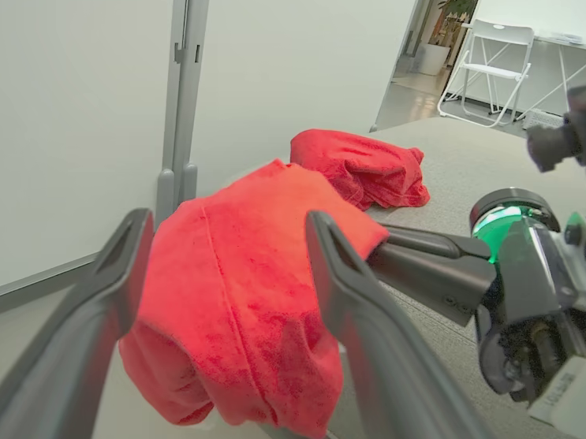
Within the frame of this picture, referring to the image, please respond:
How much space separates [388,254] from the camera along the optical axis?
189 millimetres

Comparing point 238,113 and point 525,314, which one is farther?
point 238,113

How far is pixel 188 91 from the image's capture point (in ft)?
2.510

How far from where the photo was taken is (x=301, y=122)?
1172mm

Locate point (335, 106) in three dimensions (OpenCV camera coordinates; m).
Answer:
(0.137, -0.368, 1.285)

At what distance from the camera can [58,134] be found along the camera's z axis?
1.877 ft

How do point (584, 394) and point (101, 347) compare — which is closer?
point (101, 347)

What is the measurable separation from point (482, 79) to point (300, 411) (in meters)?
4.257

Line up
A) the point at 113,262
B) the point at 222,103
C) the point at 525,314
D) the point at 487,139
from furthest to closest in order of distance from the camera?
the point at 487,139, the point at 222,103, the point at 525,314, the point at 113,262

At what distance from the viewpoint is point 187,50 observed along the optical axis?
718mm

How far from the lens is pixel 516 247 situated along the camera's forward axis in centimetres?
17.5

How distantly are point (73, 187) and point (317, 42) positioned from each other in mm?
746

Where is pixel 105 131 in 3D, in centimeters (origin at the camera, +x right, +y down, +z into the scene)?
(-33.3, -15.9, 64.0)

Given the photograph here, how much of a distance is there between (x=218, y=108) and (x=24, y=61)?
435mm

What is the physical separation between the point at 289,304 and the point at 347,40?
3.905 ft

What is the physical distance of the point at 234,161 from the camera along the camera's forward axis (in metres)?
0.993

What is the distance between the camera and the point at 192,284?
130mm

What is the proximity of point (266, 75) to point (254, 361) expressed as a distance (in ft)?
2.998

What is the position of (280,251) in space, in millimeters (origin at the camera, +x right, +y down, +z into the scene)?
(-4, 11, 136)

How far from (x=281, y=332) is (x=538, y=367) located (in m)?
0.093

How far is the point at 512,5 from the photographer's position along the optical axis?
3673mm

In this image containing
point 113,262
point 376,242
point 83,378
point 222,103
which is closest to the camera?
point 83,378

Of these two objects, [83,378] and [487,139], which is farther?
[487,139]
